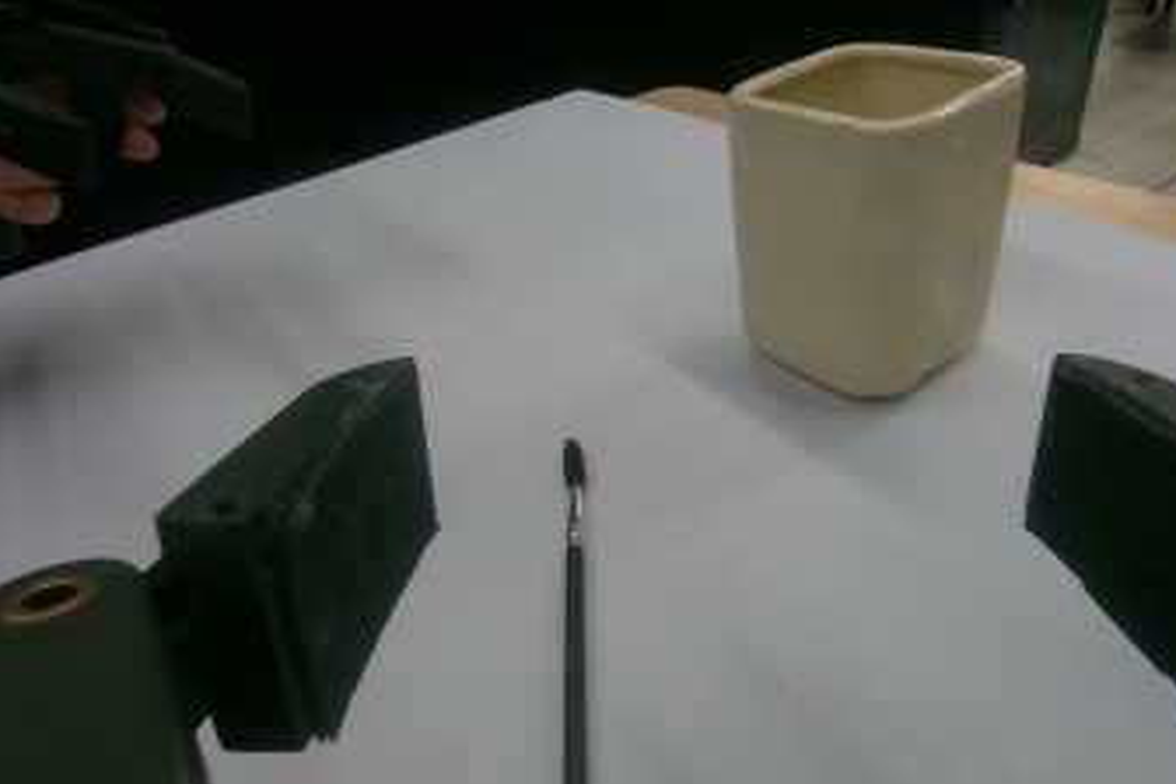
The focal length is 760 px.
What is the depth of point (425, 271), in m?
0.430
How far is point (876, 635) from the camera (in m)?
0.212
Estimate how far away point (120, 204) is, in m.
0.558
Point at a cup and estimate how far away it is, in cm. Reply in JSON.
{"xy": [887, 92], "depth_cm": 29.7}
